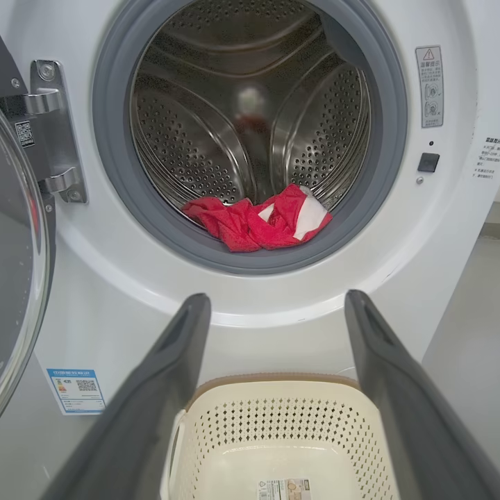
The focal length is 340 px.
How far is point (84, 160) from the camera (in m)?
0.365
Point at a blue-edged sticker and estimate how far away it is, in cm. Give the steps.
Position in the image: (76, 384)
Edges: (54, 391), (101, 391)
Apparent span = 101 - 54 = 47 px
Actual span ≈ 7.3 cm
Depth = focal length · actual span / apparent span = 340 · 7.3 / 47 = 52.8 cm
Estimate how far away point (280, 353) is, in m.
0.532
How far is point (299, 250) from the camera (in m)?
0.458
